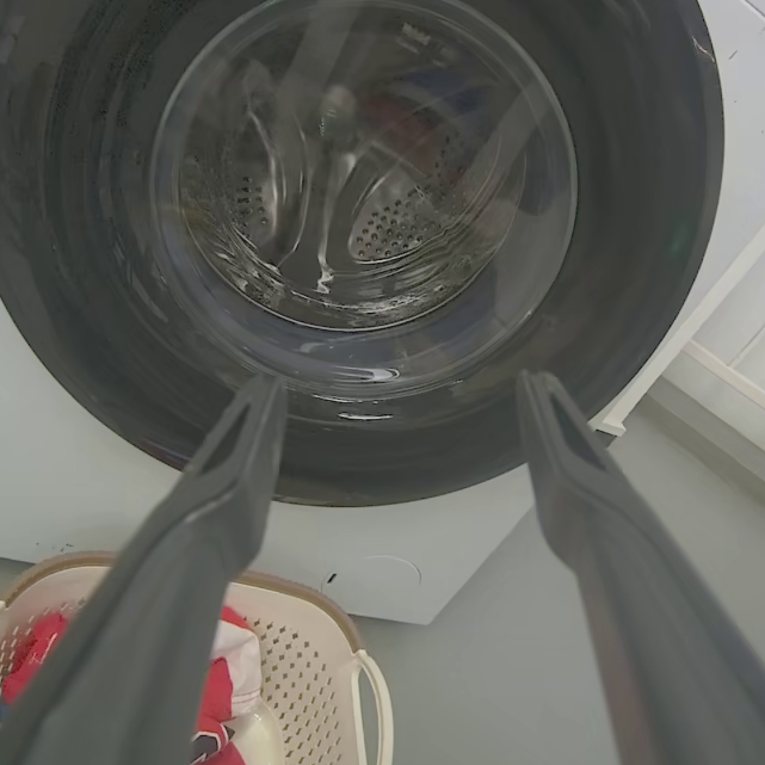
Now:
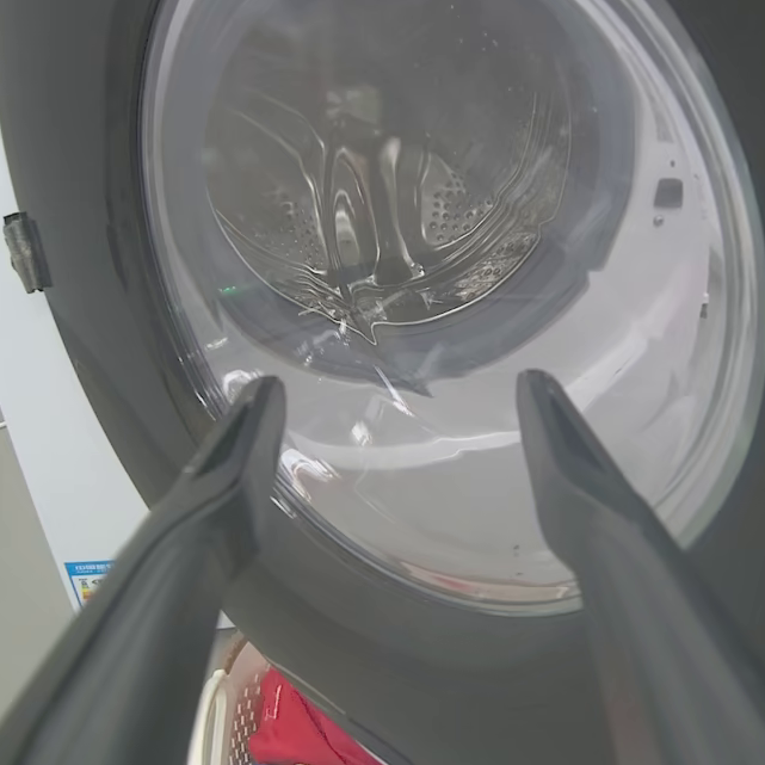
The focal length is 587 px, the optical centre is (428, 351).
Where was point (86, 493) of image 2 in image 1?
out of view
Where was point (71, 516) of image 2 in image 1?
out of view
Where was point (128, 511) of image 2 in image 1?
out of view
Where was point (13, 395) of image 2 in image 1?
out of view
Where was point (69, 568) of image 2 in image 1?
out of view
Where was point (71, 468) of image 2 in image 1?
out of view
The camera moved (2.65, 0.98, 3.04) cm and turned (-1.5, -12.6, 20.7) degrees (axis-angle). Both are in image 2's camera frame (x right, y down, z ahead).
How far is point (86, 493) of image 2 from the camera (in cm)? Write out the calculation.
Same point in image 1: out of view, so can't triangulate
Estimated depth ≈ 48.5 cm
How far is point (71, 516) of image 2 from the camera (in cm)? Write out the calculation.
Same point in image 1: out of view, so can't triangulate
Estimated depth ≈ 49.6 cm
